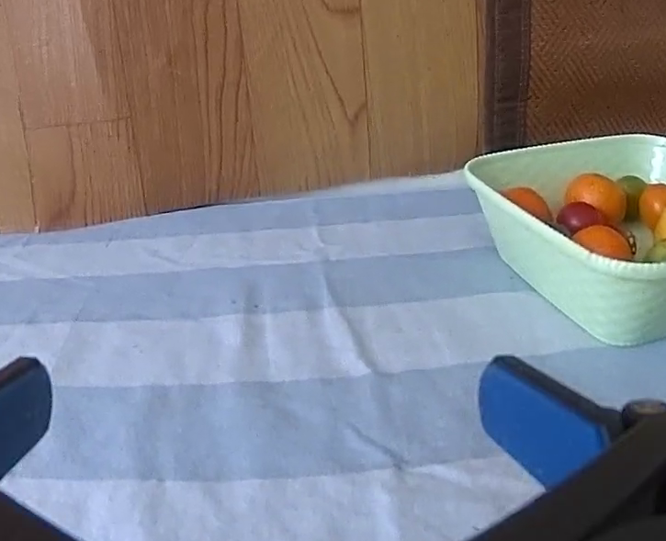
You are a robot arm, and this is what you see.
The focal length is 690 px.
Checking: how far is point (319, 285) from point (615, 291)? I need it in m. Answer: 0.169 m
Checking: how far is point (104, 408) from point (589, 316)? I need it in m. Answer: 0.234 m
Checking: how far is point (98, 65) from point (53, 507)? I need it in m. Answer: 0.337 m
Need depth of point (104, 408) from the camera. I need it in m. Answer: 0.295 m
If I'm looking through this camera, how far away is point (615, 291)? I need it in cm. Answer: 29.2 cm
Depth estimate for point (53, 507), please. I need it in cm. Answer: 24.1 cm
